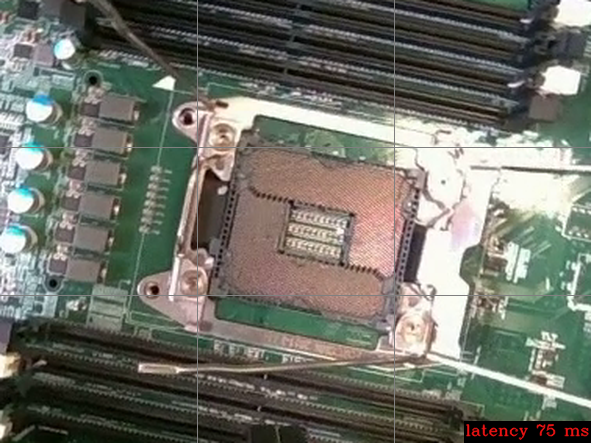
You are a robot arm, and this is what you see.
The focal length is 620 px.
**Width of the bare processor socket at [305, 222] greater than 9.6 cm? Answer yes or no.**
No

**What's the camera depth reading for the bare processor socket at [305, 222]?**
Roughly 19.4 cm

